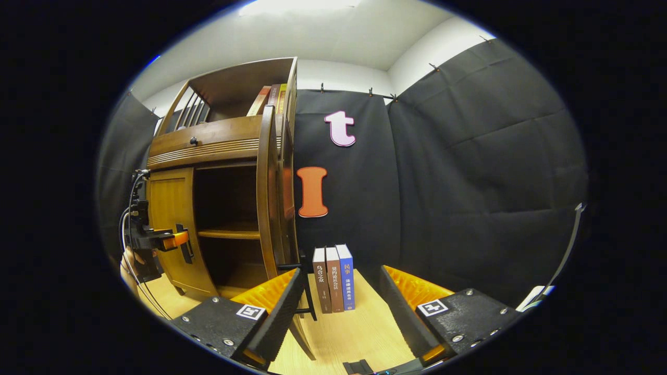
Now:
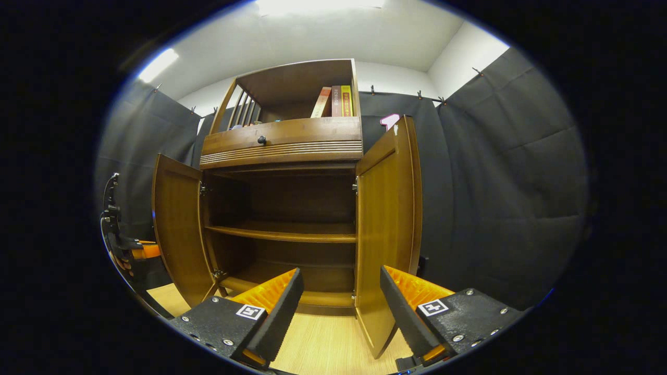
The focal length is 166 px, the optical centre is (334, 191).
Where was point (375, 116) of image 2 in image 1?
[320, 114]
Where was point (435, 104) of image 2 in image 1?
[386, 101]
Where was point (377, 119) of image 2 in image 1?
[321, 116]
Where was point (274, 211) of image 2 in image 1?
[217, 211]
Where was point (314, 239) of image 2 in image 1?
[240, 237]
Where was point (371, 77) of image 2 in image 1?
[326, 76]
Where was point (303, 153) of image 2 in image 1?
[226, 152]
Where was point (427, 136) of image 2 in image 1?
[372, 133]
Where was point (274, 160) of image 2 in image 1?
[204, 159]
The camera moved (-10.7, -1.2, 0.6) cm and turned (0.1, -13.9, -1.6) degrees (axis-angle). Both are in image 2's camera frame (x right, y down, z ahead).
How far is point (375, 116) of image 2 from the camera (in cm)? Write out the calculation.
Match in image 1: (320, 114)
Lens distortion: too large to triangulate
Estimated depth: about 96.2 cm
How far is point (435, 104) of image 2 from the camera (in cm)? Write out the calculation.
Match in image 1: (386, 101)
Lens distortion: too large to triangulate
Estimated depth: about 98.1 cm
